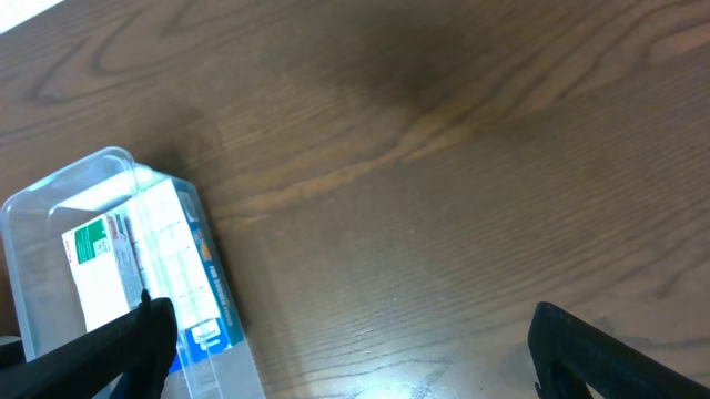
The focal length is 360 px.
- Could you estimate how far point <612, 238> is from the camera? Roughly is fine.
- 29 centimeters.
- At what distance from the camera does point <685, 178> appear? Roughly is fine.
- 29 centimeters.
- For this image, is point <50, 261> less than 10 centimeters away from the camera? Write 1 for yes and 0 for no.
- 0
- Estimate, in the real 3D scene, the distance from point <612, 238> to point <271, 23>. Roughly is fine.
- 38 centimeters.
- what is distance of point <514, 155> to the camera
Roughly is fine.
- 32 centimeters.
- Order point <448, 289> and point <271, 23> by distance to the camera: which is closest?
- Point <448, 289>.
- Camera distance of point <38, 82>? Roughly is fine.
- 43 centimeters.
